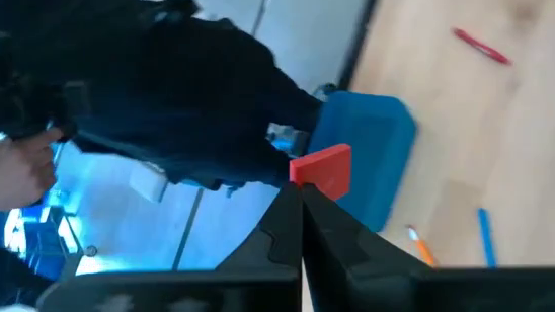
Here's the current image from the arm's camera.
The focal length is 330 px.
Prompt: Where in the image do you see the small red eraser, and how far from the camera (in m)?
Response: (324, 170), 0.119 metres

